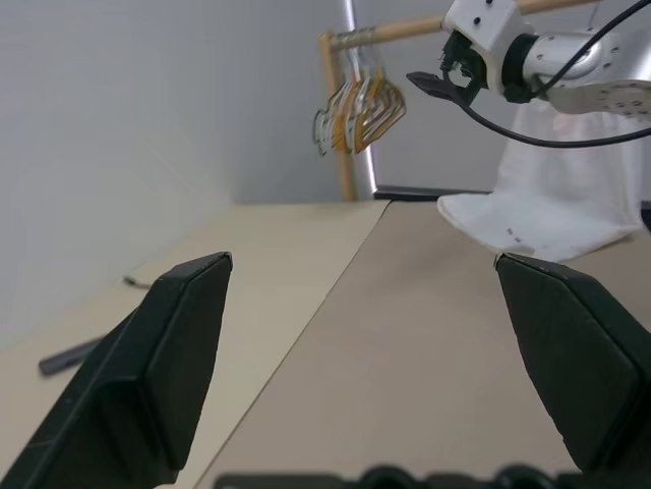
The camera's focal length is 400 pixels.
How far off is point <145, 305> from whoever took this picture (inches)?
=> 2.8 in
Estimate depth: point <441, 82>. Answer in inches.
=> 16.3 in
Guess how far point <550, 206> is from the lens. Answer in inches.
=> 25.3 in
